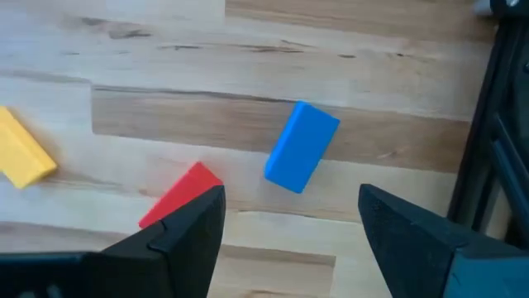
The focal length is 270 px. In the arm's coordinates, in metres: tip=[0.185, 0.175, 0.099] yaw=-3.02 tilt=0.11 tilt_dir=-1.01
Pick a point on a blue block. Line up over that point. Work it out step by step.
Blue block: at (311, 127)
Spot straight below the gripper: (288, 145)
Gap right in the image ≈ 0.016 m
Gap up in the image ≈ 0.013 m
Image right, in the arm's axes = (cos(yaw), sin(yaw)) = (cos(-3.02), sin(-3.02)) = (-0.993, -0.121)
Image up, in the arm's axes = (-sin(yaw), cos(yaw)) = (0.121, -0.993)
Move = gap right × image right + gap up × image up = 0.016 × (-0.993, -0.121) + 0.013 × (0.121, -0.993) = (-0.014, -0.015) m
New position = tip + move = (0.185, 0.175) + (-0.014, -0.015) = (0.171, 0.160) m
Distance to move = √((-0.014)² + (-0.015)²) = 0.021 m
Lined up before the move (within 0.02 m)? 0.021 ≥ 0.02, so no
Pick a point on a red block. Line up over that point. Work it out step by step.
Red block: at (199, 179)
Spot straight below the gripper: (288, 145)
Gap right in the image ≈ -0.070 m
Gap up in the image ≈ -0.033 m
Image right, in the arm's axes = (cos(yaw), sin(yaw)) = (cos(-3.02), sin(-3.02)) = (-0.993, -0.121)
Image up, in the arm's axes = (-sin(yaw), cos(yaw)) = (0.121, -0.993)
Move = gap right × image right + gap up × image up = -0.070 × (-0.993, -0.121) + (-0.033) × (0.121, -0.993) = (0.066, 0.041) m
New position = tip + move = (0.185, 0.175) + (0.066, 0.041) = (0.251, 0.216) m
Distance to move = √(0.066² + 0.041²) = 0.078 m
Lined up before the move (within 0.02 m)? 0.078 ≥ 0.02, so no
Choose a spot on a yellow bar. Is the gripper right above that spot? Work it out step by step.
Yellow bar: at (26, 164)
Spot straight below the gripper: (288, 145)
Gap right in the image ≈ -0.208 m
Gap up in the image ≈ -0.021 m
Image right, in the arm's axes = (cos(yaw), sin(yaw)) = (cos(-3.02), sin(-3.02)) = (-0.993, -0.121)
Image up, in the arm's axes = (-sin(yaw), cos(yaw)) = (0.121, -0.993)
Move = gap right × image right + gap up × image up = -0.208 × (-0.993, -0.121) + (-0.021) × (0.121, -0.993) = (0.204, 0.046) m
New position = tip + move = (0.185, 0.175) + (0.204, 0.046) = (0.389, 0.221) m
Distance to move = √(0.204² + 0.046²) = 0.209 m
Lined up (within 0.02 m)? 0.209 ≥ 0.02, so no
